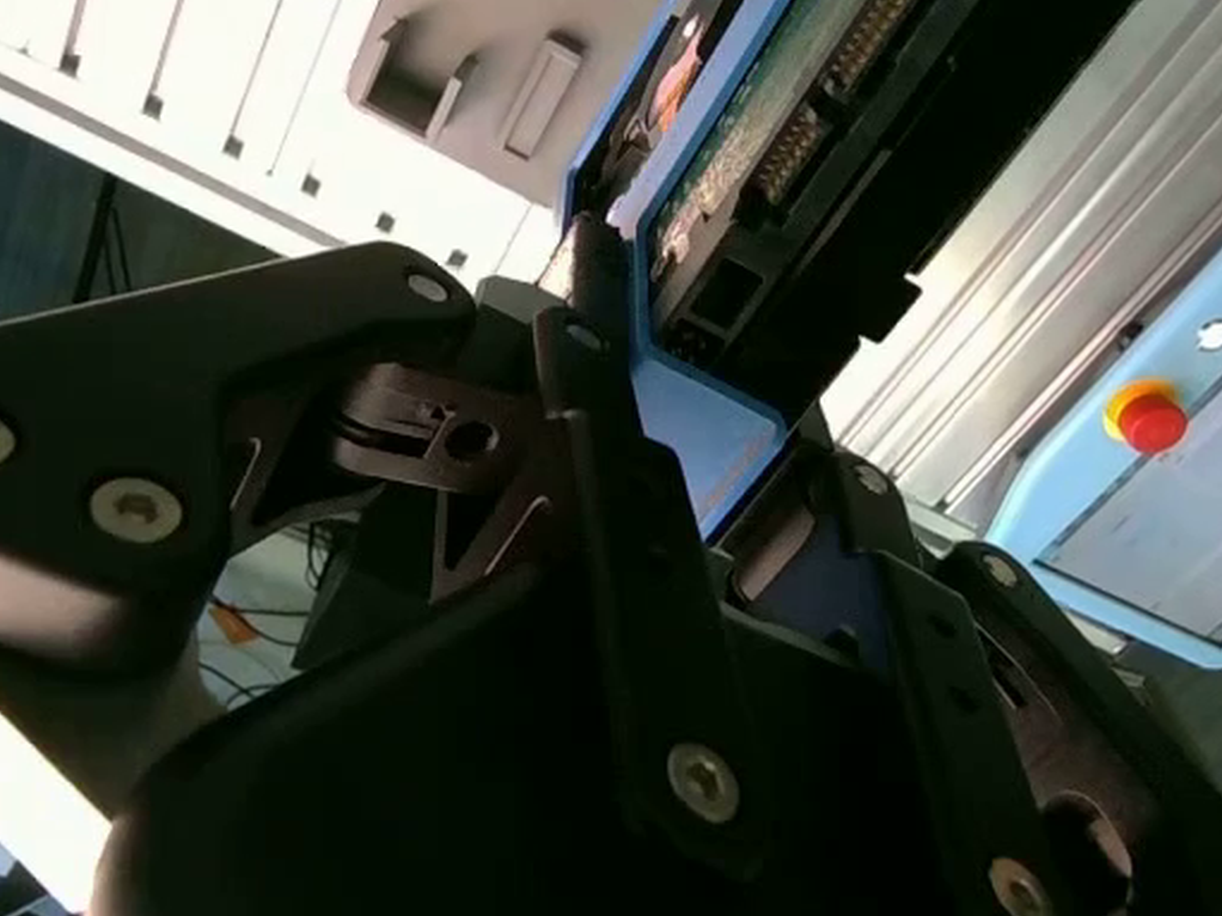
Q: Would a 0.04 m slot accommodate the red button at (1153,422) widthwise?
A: yes
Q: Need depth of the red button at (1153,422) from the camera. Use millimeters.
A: 455
